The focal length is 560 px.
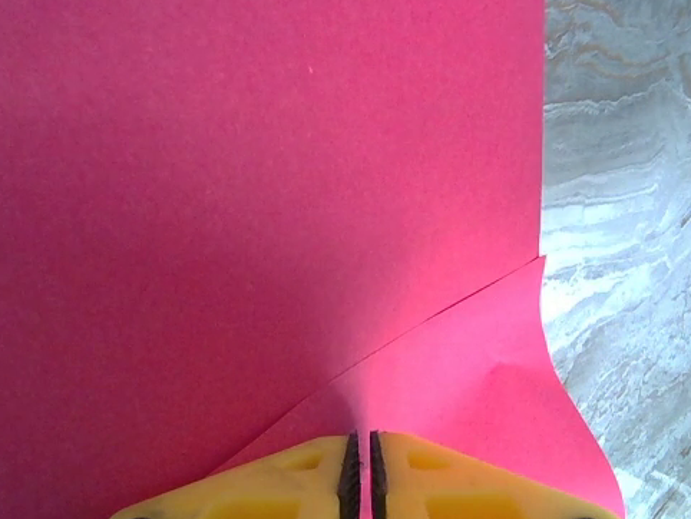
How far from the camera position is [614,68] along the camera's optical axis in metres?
0.118

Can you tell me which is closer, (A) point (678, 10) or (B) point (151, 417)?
(B) point (151, 417)

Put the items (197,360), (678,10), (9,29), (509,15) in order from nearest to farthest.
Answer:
(9,29) < (197,360) < (509,15) < (678,10)

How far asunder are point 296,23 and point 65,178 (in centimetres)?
3.2

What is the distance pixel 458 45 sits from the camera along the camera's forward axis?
8.7cm

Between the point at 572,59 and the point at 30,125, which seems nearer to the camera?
the point at 30,125

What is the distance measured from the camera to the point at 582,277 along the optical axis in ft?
0.434

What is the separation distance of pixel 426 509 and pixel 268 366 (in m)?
0.028

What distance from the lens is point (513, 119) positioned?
0.100 meters

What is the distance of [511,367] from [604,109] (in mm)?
59

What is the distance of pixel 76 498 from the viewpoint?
0.217 ft

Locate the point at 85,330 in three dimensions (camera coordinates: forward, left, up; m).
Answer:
(0.062, 0.028, -0.008)

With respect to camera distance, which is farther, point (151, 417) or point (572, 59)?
point (572, 59)

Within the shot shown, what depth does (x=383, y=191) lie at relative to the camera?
84 mm

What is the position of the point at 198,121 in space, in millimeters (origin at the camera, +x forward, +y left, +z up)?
(64, 17, 16)

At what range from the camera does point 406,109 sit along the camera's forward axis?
83mm

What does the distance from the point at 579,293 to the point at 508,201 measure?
0.042 meters

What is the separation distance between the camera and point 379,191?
0.084 m

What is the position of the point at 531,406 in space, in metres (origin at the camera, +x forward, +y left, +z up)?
(0.121, -0.040, -0.032)

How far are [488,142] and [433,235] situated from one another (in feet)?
0.063

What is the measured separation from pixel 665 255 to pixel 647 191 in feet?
0.095

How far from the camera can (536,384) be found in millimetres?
123

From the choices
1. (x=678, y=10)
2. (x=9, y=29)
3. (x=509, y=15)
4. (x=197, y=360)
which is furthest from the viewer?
(x=678, y=10)
